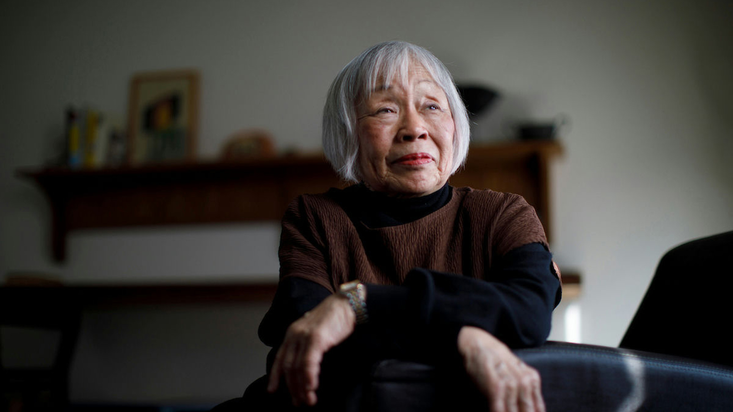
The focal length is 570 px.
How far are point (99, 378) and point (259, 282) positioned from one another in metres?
1.28

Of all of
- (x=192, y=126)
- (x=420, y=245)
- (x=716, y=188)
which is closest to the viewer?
(x=420, y=245)

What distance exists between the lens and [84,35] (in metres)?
3.61

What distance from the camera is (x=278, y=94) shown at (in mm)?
3328

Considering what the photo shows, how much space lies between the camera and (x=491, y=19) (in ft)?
10.2

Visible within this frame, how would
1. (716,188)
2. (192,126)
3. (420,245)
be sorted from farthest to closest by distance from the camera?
(192,126), (716,188), (420,245)

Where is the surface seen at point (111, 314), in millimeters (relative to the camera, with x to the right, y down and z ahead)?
(-1507, 641, 3359)

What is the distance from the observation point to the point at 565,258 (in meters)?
2.92

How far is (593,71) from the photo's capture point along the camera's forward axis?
117 inches

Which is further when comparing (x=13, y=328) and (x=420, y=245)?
(x=13, y=328)

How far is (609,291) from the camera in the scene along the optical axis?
2.87m

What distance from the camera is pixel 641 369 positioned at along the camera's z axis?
2.56ft

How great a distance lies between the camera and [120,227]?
3.40 meters

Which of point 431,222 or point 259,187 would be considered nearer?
point 431,222

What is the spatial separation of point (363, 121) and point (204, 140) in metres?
2.48

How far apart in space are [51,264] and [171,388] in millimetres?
1059

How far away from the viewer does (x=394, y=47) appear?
1.11m

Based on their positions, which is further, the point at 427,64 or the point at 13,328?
the point at 13,328

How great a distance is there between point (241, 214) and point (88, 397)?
55.6 inches

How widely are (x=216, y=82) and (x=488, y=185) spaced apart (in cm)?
172

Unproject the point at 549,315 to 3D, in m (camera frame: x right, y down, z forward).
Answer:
(0.28, 0.17, 0.88)

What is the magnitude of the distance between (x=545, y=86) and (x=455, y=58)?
1.65 feet

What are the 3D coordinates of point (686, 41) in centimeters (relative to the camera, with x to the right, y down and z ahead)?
(163, -84, 289)
